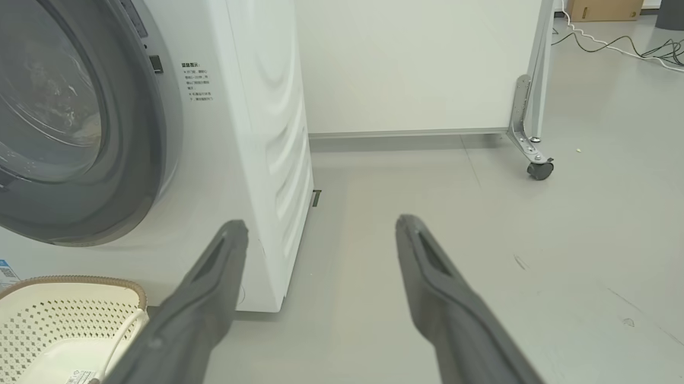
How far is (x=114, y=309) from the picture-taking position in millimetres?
634

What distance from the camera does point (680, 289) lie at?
27.52 inches

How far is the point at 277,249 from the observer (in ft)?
2.150

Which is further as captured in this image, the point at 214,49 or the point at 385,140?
the point at 385,140

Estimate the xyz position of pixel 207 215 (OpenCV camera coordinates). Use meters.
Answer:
(-0.198, 0.035, 0.553)

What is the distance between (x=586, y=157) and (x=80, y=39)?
1.223 metres

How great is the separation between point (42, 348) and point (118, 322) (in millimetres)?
153

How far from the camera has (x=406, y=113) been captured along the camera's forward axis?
1137 mm

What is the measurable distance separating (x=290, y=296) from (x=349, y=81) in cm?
63.5

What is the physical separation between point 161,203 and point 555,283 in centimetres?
70.8

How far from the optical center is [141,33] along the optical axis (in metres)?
0.411

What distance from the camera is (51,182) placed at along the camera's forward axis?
53.0 centimetres

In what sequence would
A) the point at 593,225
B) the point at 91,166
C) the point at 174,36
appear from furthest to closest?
the point at 593,225 > the point at 91,166 > the point at 174,36

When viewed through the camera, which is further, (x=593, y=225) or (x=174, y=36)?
(x=593, y=225)

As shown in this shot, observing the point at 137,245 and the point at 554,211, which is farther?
the point at 554,211

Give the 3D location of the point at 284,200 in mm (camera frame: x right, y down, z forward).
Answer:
(-105, 15, 690)

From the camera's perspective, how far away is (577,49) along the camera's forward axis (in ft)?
6.746

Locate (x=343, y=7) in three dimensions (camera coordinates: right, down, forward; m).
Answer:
(0.005, -0.481, 0.972)

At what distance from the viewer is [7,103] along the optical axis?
1.777 feet

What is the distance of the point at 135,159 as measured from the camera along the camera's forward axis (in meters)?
0.451

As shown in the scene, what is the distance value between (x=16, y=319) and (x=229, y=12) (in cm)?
62.9

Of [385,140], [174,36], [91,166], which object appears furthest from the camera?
[385,140]

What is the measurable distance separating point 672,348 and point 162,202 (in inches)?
32.10
